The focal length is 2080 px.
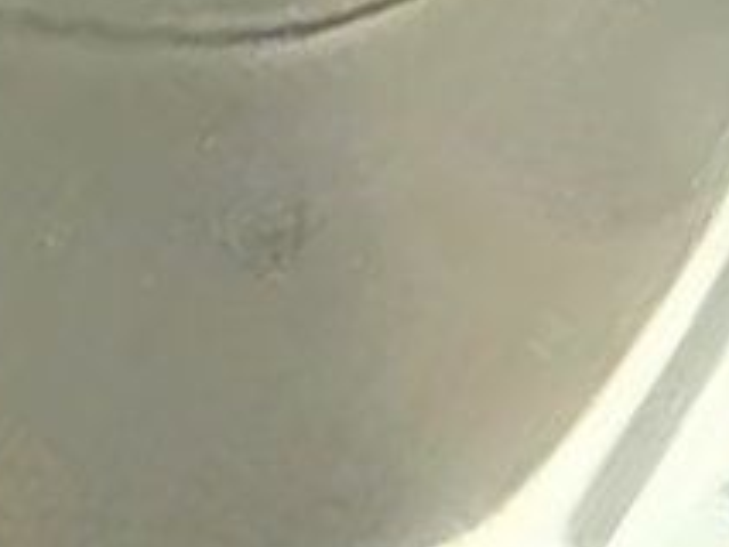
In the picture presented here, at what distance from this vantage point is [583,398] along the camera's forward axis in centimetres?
92.3

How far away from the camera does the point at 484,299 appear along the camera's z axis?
0.922 meters

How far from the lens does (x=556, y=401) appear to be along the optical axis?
931 mm

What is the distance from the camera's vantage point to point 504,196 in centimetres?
87.7

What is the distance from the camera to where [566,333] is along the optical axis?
2.924 feet
